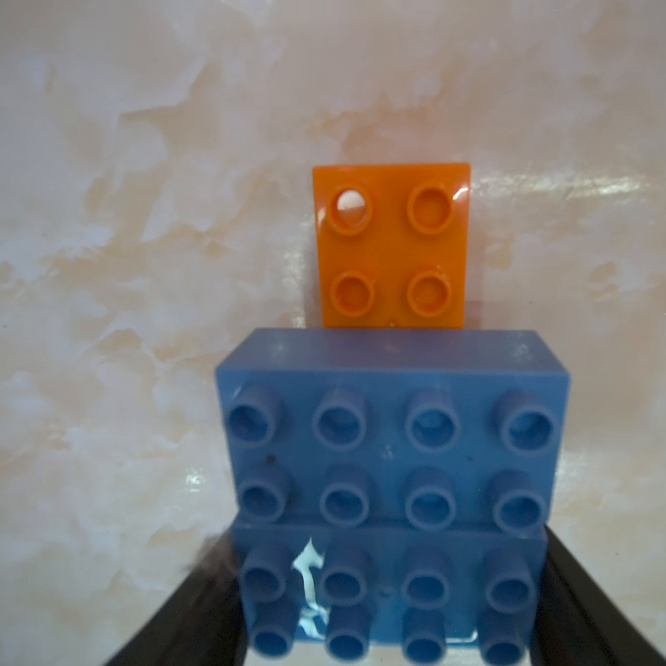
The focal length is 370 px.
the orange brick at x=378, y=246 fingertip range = 6.9 cm
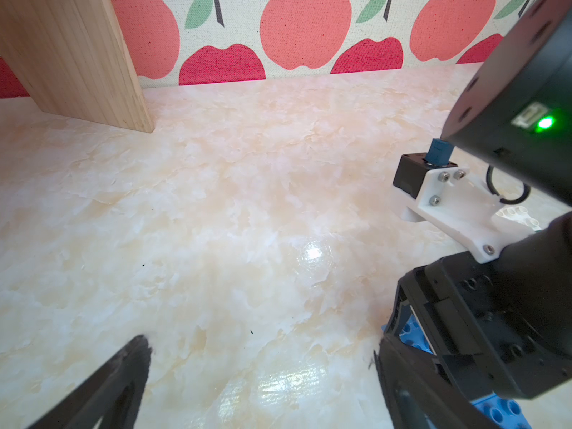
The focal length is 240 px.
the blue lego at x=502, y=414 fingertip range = 15.6 cm
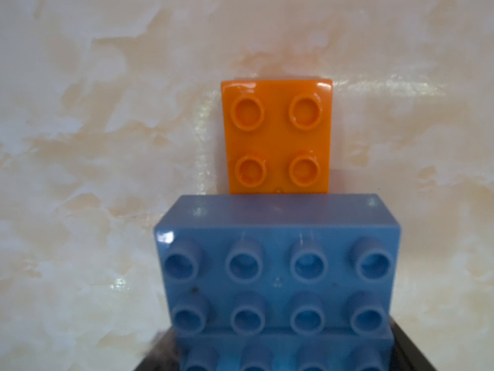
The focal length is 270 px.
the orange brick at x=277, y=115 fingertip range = 7.1 cm
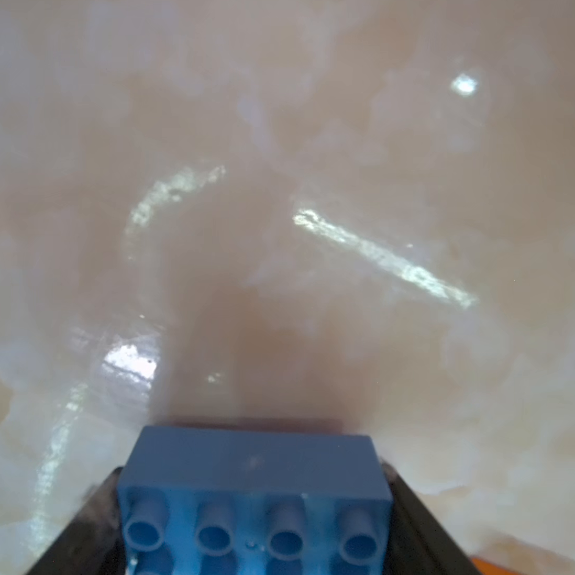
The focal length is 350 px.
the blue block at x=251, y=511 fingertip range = 1.5 cm
